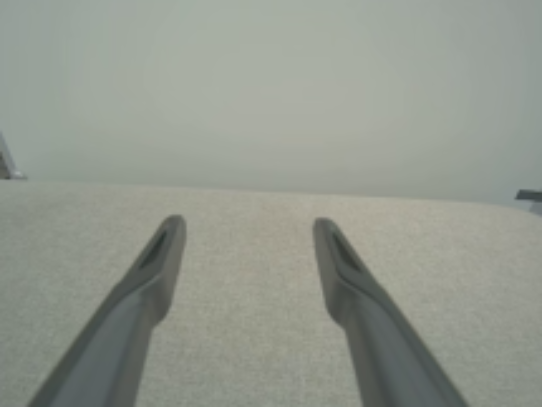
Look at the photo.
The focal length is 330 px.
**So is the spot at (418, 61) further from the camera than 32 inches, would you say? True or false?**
False

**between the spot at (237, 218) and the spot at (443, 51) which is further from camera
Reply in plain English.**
Of the spot at (237, 218) and the spot at (443, 51), the one with the larger depth is the spot at (443, 51).

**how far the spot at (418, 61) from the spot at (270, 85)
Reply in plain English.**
distance from the spot at (418, 61) to the spot at (270, 85) is roughly 9.6 inches

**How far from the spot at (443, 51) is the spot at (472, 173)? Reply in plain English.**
As the crow flies, the spot at (472, 173) to the spot at (443, 51) is 9.2 inches.

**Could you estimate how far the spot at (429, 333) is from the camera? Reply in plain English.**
The estimated depth of the spot at (429, 333) from the camera is 10.9 inches.

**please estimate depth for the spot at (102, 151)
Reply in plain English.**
The spot at (102, 151) appears at a camera distance of 27.7 inches.

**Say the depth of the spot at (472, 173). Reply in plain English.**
The estimated depth of the spot at (472, 173) from the camera is 24.9 inches.

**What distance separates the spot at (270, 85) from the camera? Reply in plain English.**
The image puts the spot at (270, 85) at a depth of 23.0 inches.

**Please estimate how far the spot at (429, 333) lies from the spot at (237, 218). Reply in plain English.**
Measured point to point, the spot at (429, 333) and the spot at (237, 218) are 9.1 inches apart.

